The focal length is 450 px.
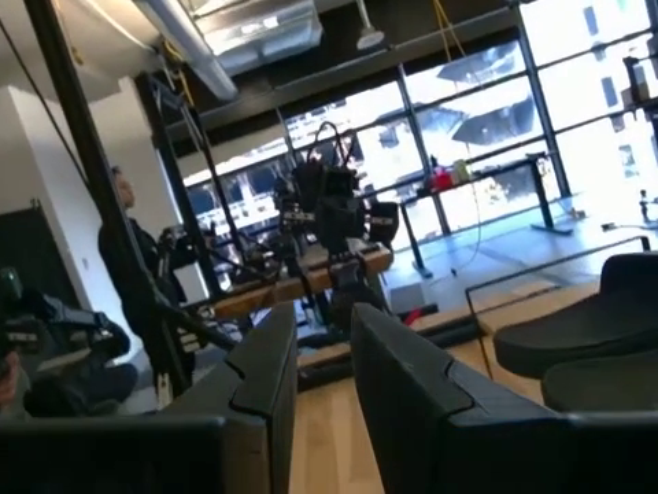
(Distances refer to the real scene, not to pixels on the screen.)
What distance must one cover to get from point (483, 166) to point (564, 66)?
3.483ft

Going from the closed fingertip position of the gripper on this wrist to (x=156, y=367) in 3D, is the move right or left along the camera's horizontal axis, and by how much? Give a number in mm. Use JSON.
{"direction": "left", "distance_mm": 318}

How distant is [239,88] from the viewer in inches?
165.95

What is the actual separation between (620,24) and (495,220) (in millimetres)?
1886

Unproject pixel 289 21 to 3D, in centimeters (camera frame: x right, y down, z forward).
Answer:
(-32.4, -185.6, 363.7)

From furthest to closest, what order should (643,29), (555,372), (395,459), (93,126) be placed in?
1. (643,29)
2. (93,126)
3. (555,372)
4. (395,459)

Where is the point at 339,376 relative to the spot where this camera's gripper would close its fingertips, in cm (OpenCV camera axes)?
(1.6, 21.5, 70.2)

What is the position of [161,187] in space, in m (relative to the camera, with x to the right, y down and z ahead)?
(-1.506, -0.536, 3.890)

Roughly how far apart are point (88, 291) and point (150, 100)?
1961 mm

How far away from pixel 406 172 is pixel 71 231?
9.774 feet

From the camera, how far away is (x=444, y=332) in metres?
0.828

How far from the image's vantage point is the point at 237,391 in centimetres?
6.2

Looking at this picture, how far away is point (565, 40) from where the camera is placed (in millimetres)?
3986

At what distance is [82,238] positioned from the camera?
350.5 cm

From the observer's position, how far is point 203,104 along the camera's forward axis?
13.951 feet

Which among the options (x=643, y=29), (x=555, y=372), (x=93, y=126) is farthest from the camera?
(x=643, y=29)

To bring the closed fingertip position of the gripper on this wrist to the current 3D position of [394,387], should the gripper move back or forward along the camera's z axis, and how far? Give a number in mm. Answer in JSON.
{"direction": "back", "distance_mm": 29}

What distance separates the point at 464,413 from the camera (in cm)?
6.1

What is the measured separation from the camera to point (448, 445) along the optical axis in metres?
0.062

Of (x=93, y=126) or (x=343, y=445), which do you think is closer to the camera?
(x=343, y=445)

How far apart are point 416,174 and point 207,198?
1952 millimetres

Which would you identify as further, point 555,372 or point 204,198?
point 204,198

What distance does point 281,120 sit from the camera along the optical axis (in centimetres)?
428.3

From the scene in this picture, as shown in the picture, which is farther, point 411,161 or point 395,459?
point 411,161

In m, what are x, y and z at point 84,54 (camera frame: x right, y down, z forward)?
(-2.002, -1.579, 3.469)

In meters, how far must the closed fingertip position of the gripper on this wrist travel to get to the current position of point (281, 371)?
0.041

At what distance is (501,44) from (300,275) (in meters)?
3.370
